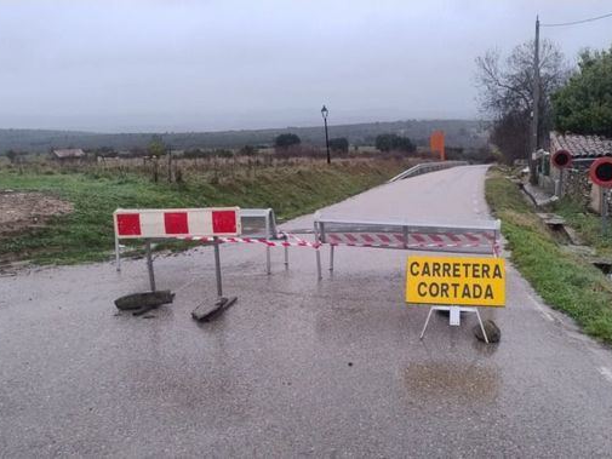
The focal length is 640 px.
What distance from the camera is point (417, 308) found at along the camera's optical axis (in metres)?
8.20

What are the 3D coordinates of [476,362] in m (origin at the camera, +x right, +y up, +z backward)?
(1.67, -1.30, -6.16)

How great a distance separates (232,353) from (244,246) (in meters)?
6.96

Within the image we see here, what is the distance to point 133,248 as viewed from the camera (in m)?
13.1

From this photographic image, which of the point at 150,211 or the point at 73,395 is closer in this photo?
the point at 73,395

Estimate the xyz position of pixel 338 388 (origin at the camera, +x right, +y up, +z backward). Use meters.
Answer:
(0.29, -1.39, -5.54)

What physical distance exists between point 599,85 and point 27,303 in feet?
76.2

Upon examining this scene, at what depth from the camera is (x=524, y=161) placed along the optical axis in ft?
206

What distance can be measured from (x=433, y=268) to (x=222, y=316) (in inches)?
104

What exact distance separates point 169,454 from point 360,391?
1740mm

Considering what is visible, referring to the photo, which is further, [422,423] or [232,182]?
[232,182]

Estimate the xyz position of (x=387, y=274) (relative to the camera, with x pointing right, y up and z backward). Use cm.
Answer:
(133, -73, -1036)

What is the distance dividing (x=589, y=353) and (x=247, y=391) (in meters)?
3.59

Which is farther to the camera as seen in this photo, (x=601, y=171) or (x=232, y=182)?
(x=232, y=182)

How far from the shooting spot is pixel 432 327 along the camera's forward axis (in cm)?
733

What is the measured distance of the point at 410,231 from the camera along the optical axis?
30.6 feet

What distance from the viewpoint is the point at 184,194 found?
19.9 metres

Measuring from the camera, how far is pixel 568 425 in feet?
15.6

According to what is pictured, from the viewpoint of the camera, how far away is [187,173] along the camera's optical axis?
23407 millimetres

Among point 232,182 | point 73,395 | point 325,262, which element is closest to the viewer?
point 73,395

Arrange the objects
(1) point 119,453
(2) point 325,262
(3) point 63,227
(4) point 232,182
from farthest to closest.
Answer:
(4) point 232,182 > (3) point 63,227 > (2) point 325,262 > (1) point 119,453

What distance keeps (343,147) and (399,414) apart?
205 feet

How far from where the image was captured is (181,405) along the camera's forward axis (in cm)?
528
